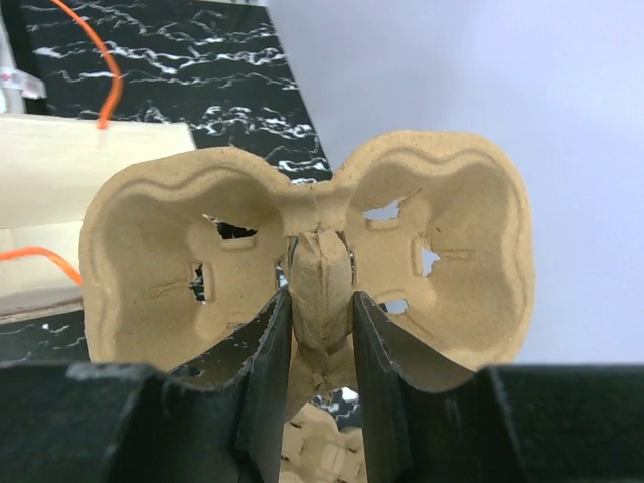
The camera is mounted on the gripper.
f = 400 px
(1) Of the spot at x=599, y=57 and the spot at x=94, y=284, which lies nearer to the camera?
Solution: spot at x=94, y=284
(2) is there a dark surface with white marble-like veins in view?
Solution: yes, there is
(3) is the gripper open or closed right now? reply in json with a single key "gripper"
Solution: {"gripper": "closed"}
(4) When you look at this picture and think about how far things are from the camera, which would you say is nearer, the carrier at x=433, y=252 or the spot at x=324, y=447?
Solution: carrier at x=433, y=252
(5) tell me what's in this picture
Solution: a gripper with two black fingers is holding a tan molded pulp cup carrier over a black marbled surface, with another tan piece below it and a white box-like object with orange strips off to the left.
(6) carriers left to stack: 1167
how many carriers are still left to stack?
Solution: 1167 carriers
